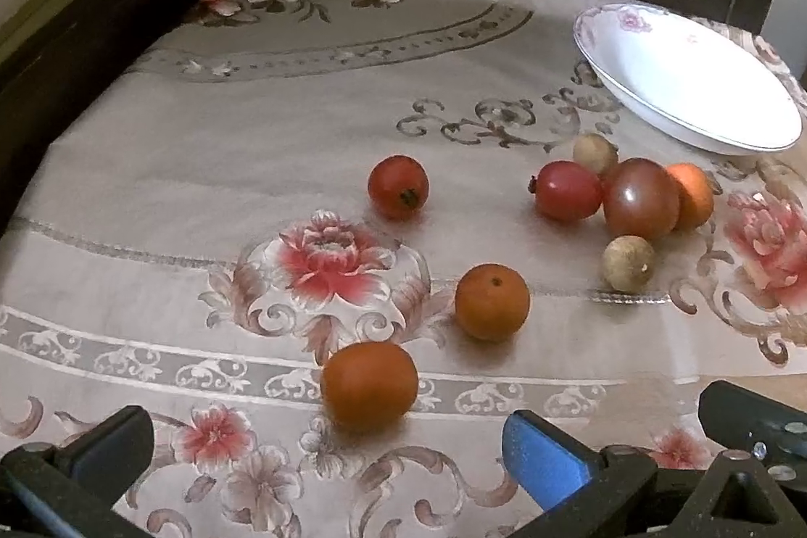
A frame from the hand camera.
Measuring sideways from the patterned cloth at (193, 250), which edge of the frame, right or left, could a ruler reach only in the longest distance?
A: right
B: left
A
If the wrist turned the camera away from the patterned cloth at (193, 250), would it be turning right or left?
A: left
B: right
B
